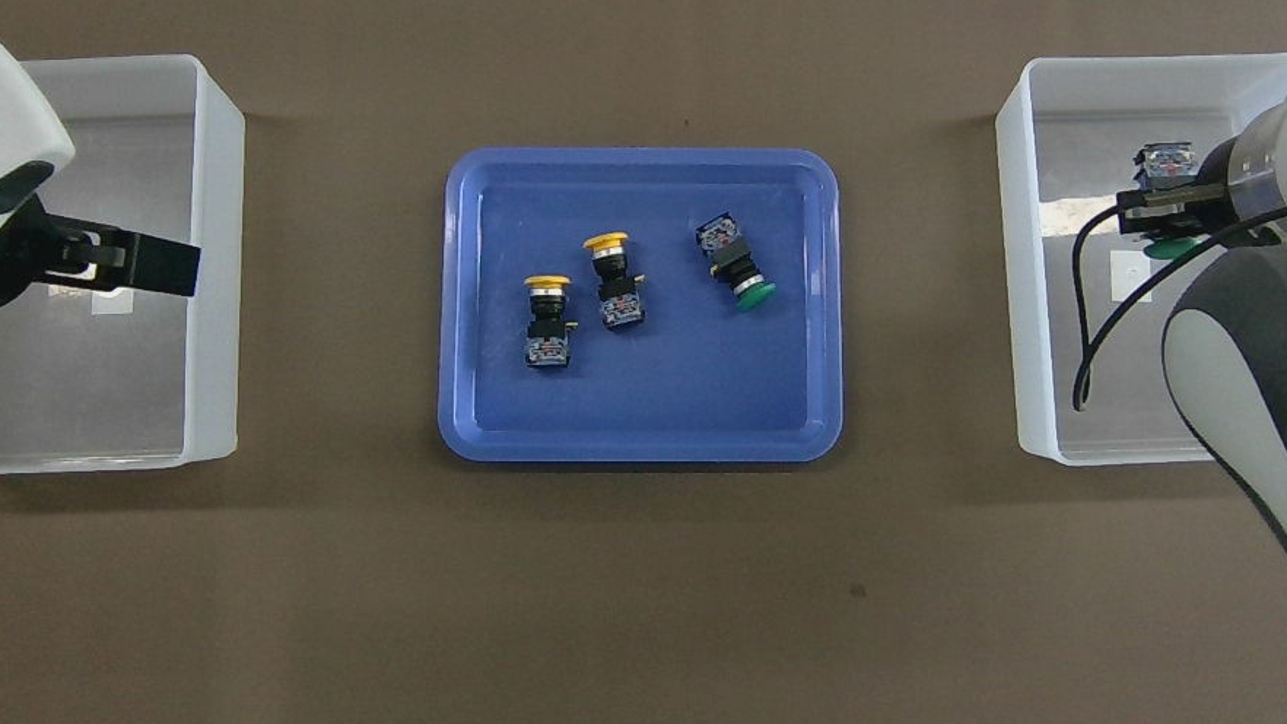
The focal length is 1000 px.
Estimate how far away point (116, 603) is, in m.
0.829
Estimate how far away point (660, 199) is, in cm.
89.2
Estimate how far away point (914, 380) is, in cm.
87.4
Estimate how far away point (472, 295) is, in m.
0.865
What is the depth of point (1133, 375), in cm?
87.6
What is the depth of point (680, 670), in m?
0.844
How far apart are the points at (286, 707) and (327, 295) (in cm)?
34.6
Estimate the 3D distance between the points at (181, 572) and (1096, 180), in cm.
86.0
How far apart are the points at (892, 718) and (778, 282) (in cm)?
38.1
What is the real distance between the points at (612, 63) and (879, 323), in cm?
33.7
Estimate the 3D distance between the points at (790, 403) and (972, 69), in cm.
35.2
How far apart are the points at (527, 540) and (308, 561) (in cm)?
18.7
